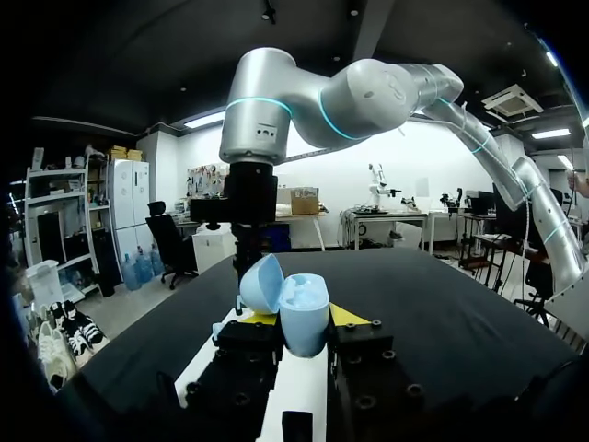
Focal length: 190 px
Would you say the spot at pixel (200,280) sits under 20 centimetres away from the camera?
no

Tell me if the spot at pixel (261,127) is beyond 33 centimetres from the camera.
no

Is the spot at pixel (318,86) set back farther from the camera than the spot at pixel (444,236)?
no

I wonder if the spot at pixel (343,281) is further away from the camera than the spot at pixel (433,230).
no

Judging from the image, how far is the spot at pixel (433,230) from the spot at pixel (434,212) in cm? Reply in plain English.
Straight line: 31 centimetres.

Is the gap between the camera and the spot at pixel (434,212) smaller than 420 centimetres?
yes

